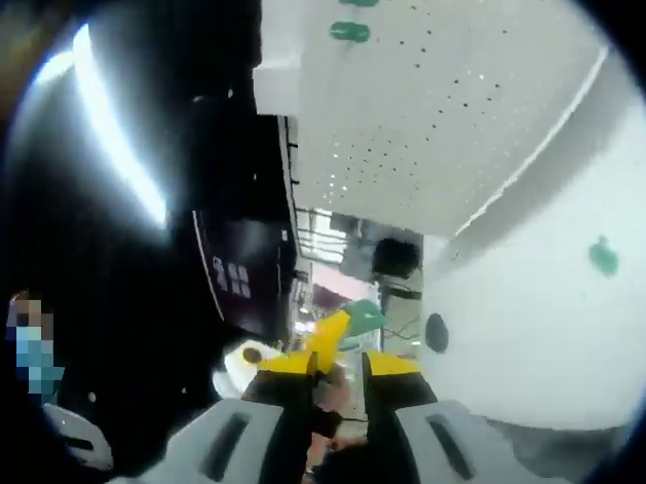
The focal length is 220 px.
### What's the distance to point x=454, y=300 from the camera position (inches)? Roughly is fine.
16 inches

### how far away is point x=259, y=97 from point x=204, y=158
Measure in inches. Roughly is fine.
45 inches

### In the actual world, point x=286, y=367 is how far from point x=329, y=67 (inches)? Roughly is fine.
12 inches

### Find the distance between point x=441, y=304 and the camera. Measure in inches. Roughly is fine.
18 inches

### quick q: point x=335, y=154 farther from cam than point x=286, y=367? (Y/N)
Y

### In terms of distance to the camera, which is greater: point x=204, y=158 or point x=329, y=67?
point x=204, y=158

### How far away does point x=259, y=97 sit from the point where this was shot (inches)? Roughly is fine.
95 inches

